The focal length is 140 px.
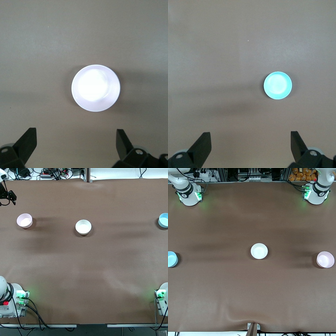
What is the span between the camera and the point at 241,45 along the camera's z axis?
0.602 metres

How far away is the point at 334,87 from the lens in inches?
23.25

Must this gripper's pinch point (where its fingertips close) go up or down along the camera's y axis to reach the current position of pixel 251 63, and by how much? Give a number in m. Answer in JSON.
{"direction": "up", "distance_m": 0.154}

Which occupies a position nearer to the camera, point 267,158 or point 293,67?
point 293,67

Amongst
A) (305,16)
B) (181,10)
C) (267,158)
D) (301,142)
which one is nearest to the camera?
(301,142)

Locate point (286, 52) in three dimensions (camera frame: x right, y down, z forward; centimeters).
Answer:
(15.2, -14.1, 58.9)

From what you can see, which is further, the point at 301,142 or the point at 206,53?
the point at 206,53

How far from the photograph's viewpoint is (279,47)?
589 millimetres

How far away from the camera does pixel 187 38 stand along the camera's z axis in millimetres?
618

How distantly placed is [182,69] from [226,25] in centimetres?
28.5

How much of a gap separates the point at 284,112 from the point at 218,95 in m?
0.321

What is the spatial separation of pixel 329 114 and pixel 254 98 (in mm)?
361

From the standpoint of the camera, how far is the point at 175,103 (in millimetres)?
666

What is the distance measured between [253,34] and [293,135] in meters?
0.528

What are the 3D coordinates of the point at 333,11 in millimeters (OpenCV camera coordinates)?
(344, -305, 549)

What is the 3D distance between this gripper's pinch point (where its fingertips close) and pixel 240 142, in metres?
0.553

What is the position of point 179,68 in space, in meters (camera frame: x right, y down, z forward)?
(-0.331, -0.072, 0.640)

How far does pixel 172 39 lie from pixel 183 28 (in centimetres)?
7.3

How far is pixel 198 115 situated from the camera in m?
0.664

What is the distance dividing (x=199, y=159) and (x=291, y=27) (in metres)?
0.587

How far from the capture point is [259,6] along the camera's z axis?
0.573 metres

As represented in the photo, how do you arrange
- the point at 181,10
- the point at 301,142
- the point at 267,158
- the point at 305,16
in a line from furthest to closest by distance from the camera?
the point at 267,158
the point at 181,10
the point at 305,16
the point at 301,142

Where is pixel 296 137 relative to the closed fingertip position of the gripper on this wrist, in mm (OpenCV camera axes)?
(45, -9, -35)

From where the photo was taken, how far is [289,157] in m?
0.656

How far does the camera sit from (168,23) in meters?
0.616

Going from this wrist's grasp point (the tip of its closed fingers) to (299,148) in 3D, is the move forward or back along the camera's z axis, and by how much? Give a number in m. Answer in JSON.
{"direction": "back", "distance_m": 0.052}

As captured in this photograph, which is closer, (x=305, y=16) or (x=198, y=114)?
(x=305, y=16)
